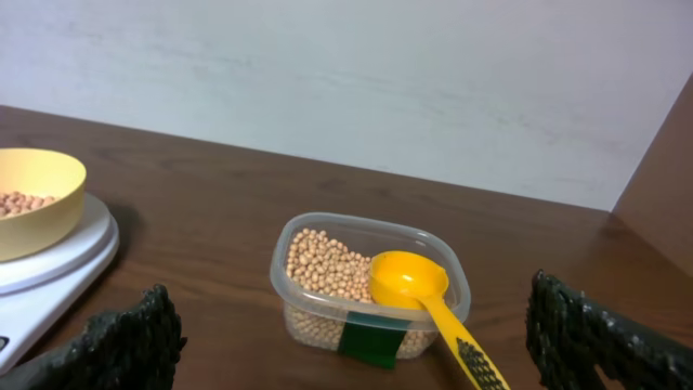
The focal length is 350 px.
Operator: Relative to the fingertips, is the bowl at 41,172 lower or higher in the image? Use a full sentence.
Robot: The bowl at 41,172 is higher in the image.
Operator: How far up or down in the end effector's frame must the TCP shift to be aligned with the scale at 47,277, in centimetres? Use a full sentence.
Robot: For the arm to point straight at the scale at 47,277, its up/down shift in gripper coordinates is 9.9 centimetres down.
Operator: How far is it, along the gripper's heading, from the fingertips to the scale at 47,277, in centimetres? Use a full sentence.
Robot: Measured along the approach axis, the fingertips are short of the scale at 47,277 by 14.3 centimetres.
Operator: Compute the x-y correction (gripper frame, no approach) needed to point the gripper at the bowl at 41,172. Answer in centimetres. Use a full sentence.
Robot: In the gripper's own frame, pointing the fingers straight at the bowl at 41,172 calls for a shift of 27.7 centimetres to the left and 4.4 centimetres down.
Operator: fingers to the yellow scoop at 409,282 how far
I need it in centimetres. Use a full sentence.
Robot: The yellow scoop at 409,282 lies roughly 20.9 centimetres from the fingertips.
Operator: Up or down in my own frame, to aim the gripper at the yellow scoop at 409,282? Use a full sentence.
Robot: To aim directly at the yellow scoop at 409,282, the end effector must shift, in its own frame, down.
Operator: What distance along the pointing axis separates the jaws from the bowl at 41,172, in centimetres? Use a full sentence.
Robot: Measured along the approach axis, the fingertips are short of the bowl at 41,172 by 22.3 centimetres.
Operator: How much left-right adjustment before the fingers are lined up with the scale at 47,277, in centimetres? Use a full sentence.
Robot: For the fingers to line up with the scale at 47,277, the hand should shift 22.9 centimetres to the left.
